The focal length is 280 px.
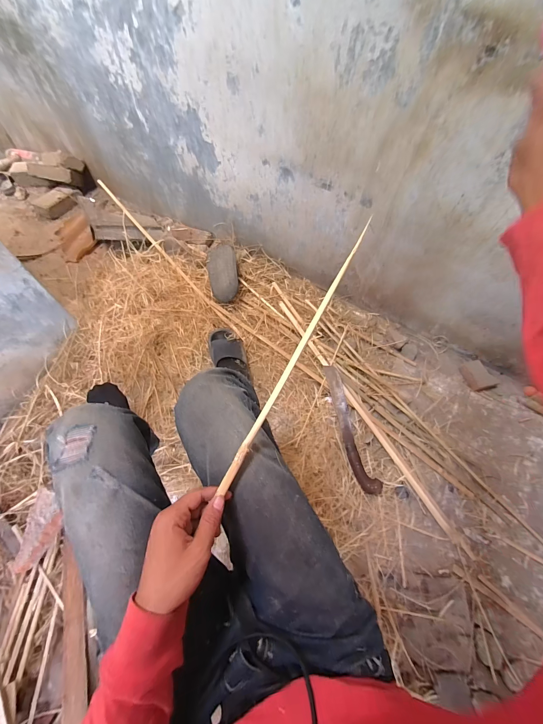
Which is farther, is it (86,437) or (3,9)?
(3,9)

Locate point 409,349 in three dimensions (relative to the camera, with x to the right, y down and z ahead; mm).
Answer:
(517, -45, 1035)

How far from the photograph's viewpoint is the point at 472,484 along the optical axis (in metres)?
0.83

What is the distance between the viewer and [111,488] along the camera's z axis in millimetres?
344

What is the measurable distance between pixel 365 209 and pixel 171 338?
30.67 inches

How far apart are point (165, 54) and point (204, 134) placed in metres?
0.20

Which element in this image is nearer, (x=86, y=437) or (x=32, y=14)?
(x=86, y=437)

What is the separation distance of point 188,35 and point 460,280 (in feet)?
3.43

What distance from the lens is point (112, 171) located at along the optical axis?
1.32 m

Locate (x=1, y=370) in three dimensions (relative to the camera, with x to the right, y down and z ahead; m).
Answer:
(-0.772, 0.024, 0.791)

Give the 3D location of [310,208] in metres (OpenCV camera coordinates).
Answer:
(0.134, -0.525, 0.948)

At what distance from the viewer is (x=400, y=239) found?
34.20 inches

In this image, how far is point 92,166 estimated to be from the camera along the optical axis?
134.6cm

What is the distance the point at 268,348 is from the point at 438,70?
0.78m

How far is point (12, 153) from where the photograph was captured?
1440 mm

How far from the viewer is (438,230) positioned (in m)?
0.80

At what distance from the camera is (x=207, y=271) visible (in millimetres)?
1122

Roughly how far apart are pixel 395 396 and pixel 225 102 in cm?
106.0

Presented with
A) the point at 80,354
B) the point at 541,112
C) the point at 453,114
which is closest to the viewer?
the point at 541,112

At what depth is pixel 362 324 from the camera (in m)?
1.08

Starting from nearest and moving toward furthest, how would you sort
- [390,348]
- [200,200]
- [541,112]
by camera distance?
[541,112], [390,348], [200,200]

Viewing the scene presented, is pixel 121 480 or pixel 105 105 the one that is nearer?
pixel 121 480

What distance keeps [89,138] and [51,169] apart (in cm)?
27.9
